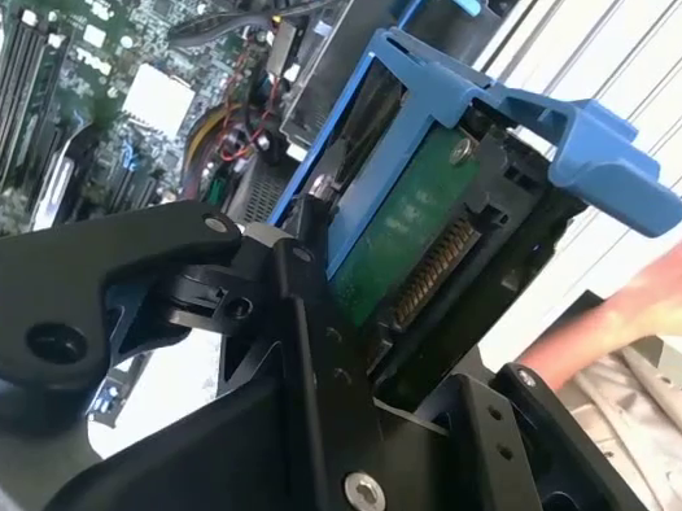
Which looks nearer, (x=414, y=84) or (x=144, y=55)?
(x=414, y=84)

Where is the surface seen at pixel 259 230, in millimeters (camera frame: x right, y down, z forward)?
(-19, -6, 122)

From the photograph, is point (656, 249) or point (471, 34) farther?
point (656, 249)

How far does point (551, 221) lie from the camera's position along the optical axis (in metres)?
0.090

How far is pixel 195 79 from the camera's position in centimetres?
40.2

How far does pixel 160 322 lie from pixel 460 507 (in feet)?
0.212

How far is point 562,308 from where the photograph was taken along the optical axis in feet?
1.762

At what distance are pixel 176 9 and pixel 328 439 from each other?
389mm

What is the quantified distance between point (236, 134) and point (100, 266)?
1.072ft

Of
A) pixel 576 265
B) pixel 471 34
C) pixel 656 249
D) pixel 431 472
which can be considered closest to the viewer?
pixel 431 472

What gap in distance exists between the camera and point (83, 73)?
397mm

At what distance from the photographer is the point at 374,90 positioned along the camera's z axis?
0.558 ft

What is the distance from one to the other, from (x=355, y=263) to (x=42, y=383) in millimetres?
76

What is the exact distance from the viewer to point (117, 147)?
426mm

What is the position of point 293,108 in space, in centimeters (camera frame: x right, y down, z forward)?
(-2.7, -8.3, 29.2)

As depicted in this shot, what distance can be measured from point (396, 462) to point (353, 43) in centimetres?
23.8

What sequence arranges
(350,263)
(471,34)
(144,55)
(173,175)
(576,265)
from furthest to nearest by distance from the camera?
(576,265) > (173,175) > (144,55) > (471,34) > (350,263)

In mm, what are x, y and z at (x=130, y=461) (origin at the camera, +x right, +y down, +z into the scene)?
(-26, 25, 61)

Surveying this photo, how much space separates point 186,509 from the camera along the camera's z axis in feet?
0.194

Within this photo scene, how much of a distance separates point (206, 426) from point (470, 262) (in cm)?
5.5

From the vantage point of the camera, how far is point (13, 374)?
0.059m

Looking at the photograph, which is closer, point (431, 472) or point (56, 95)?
point (431, 472)

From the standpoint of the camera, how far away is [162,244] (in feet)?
0.306
